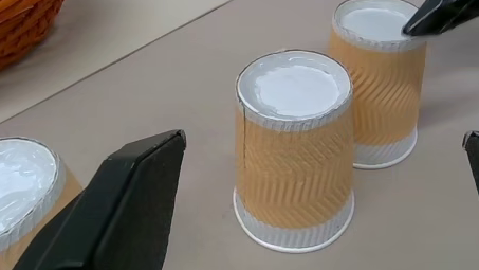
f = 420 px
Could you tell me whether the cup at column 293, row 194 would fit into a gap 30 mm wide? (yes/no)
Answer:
No
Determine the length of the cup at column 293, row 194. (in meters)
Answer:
Roughly 0.104 m.
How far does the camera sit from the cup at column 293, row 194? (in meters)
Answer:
Its depth is about 0.198 m.
